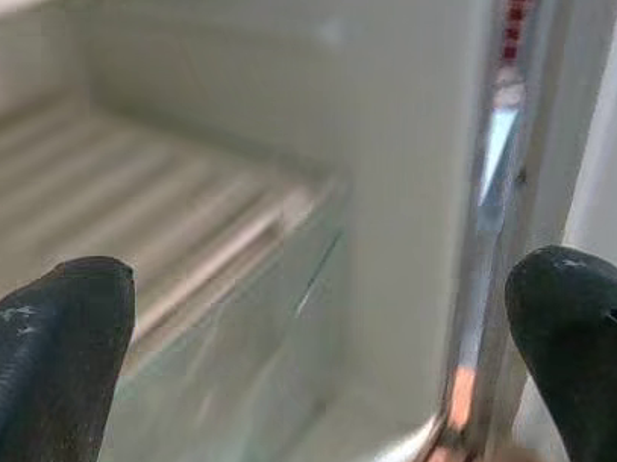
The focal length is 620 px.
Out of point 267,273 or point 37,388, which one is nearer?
point 37,388

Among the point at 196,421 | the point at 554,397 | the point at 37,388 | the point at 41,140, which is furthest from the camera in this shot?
the point at 41,140

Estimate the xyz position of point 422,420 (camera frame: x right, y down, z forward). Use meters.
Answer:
(0.098, 0.164, 0.531)

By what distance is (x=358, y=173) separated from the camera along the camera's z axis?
0.418m

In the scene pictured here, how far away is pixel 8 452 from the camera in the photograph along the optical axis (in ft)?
0.192

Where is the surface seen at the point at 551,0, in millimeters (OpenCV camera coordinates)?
(118, -112, 308)

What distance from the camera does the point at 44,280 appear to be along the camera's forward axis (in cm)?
8.5

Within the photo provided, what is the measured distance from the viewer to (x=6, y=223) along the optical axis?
0.372 meters

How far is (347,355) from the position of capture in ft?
1.733

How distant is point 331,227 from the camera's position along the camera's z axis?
42.5cm

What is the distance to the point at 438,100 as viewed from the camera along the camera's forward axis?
1.213ft

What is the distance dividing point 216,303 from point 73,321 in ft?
0.816

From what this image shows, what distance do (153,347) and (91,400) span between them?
0.212 meters

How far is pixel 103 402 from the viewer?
0.088m

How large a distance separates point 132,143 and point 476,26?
0.832 feet

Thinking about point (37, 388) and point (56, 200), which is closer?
point (37, 388)

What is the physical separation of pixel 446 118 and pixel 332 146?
0.263ft

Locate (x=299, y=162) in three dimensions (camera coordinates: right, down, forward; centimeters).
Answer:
(-0.7, -4.7, 43.6)

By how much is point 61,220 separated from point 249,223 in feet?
0.379

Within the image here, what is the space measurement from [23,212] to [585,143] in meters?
0.331

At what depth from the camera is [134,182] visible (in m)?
0.412

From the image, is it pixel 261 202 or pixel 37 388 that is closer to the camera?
pixel 37 388

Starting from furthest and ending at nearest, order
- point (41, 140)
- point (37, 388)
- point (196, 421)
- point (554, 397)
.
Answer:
point (41, 140)
point (196, 421)
point (554, 397)
point (37, 388)
